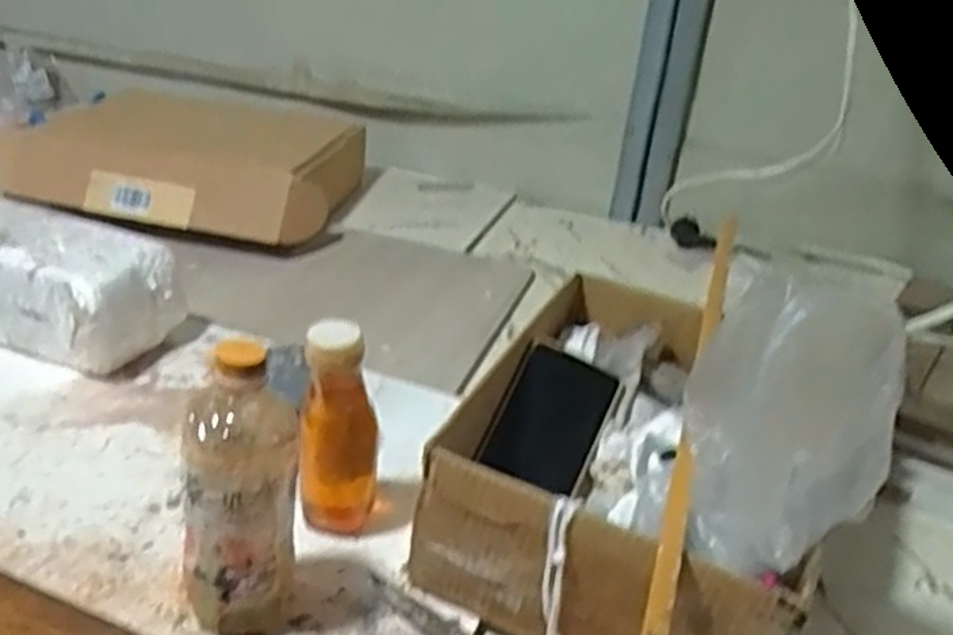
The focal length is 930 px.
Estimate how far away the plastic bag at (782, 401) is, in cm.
50.7
